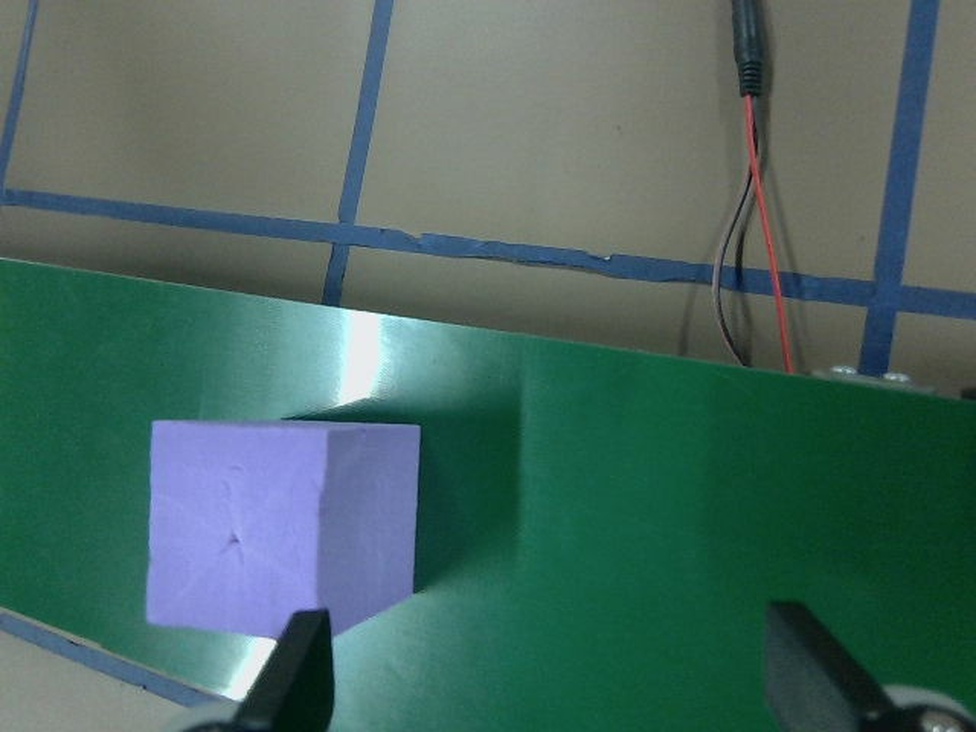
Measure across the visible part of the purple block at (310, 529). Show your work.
Actual size: about 8.3 cm
Edge pixels: (149, 525), (415, 533)
Size in pixels = sqrt((415 - 149)^2 + (533 - 525)^2) = 266 px
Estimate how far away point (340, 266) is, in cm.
34.3
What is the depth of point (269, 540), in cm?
19.9
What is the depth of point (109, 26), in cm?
40.3
